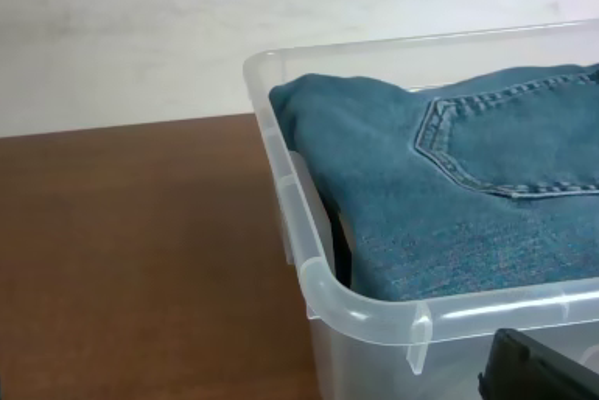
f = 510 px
> Looking at this photo, what's the depth of the jeans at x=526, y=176? Answer in m. Roughly is fine.
0.25 meters
> Is the target, the jeans, left or right of where the fingers are?
Right
